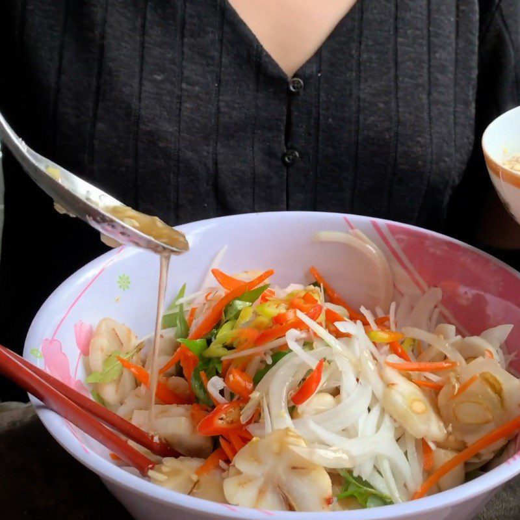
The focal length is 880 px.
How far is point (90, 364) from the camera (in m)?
0.43
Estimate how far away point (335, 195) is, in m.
0.54
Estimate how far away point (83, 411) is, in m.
0.37
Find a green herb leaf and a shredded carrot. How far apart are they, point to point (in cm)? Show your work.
Green herb leaf: at (112, 366), depth ≈ 42.8 cm
Shredded carrot: at (222, 305), depth ≈ 44.7 cm
Gap in the image plane ≈ 6.1 cm
Depth gap = 44.7 - 42.8 = 1.9 cm
Total distance = sqrt(gap in the image plane^2 + depth gap^2) = sqrt(6.1^2 + 1.9^2) = 6.4 cm
